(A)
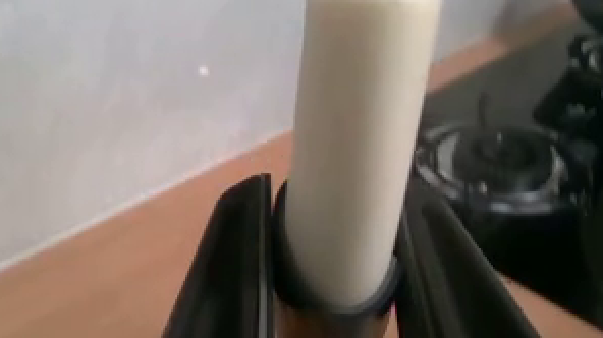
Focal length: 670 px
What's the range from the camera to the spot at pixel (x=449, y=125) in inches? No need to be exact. ~35 inches.
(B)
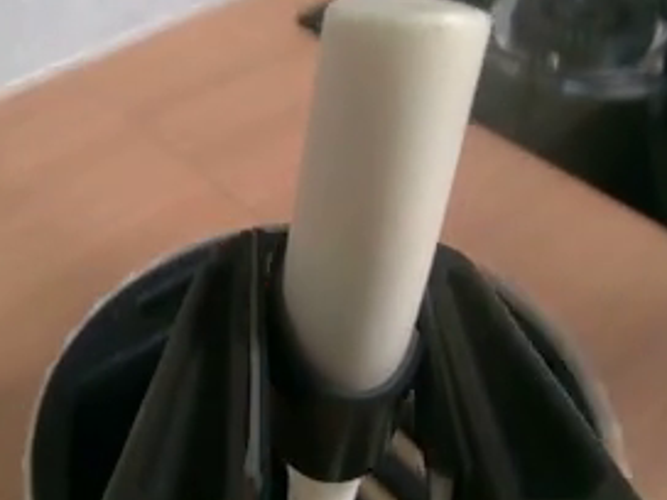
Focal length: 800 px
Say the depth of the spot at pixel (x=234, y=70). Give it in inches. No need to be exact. ~27 inches.
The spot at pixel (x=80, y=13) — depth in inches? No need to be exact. ~27 inches.
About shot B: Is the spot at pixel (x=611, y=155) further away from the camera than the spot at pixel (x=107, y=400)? Yes.
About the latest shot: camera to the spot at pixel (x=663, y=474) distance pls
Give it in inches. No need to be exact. ~17 inches.
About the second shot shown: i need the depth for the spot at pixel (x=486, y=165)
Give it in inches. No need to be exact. ~24 inches.
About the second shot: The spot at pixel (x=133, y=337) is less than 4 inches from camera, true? No.
